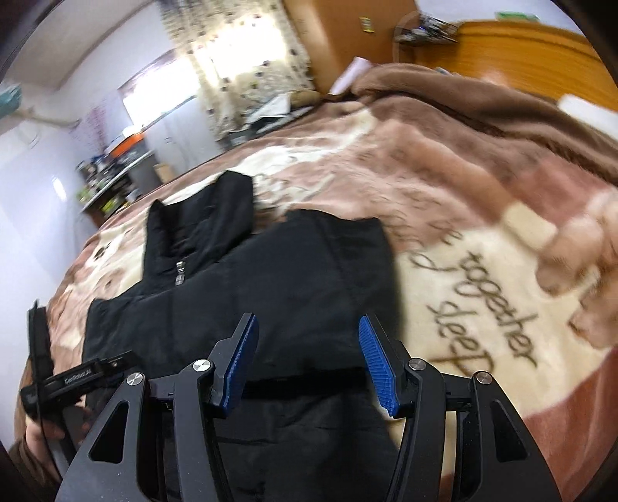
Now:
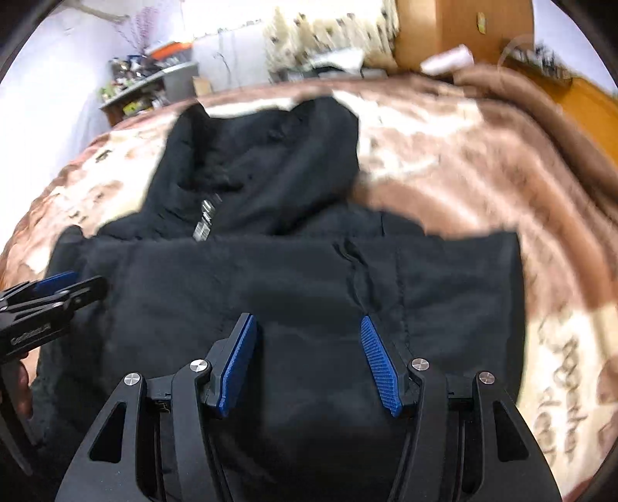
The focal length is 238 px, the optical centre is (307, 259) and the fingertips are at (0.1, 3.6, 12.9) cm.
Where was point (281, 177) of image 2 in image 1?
[212, 234]
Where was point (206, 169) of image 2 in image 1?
[176, 243]
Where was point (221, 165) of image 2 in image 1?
[184, 238]
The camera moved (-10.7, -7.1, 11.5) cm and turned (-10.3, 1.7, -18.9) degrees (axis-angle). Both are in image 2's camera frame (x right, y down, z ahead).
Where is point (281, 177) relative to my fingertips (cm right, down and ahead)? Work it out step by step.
Match in image 1: (212, 234)
Lens distortion: too large to triangulate
Estimated depth ≈ 22.7 cm
Right of the camera ≈ -2.6 cm
Down from the camera ≈ -8.1 cm
From the fingertips = (right, down, depth) - fingertips = (-2.6, -8.1, 22.7) - (0.1, 3.6, 12.9) = (-2.7, -11.7, 9.8) cm
Is that point where the fingertips would close? no
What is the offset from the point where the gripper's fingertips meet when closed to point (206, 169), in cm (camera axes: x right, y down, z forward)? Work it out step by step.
Match in image 1: (176, 243)
Lens distortion: too large to triangulate
Estimated depth ≈ 27.2 cm
Right of the camera ≈ -13.1 cm
Down from the camera ≈ -11.5 cm
From the fingertips = (right, down, depth) - fingertips = (-13.1, -11.5, 27.2) - (0.1, 3.6, 12.9) = (-13.2, -15.1, 14.3) cm
Is that point where the fingertips would close? no
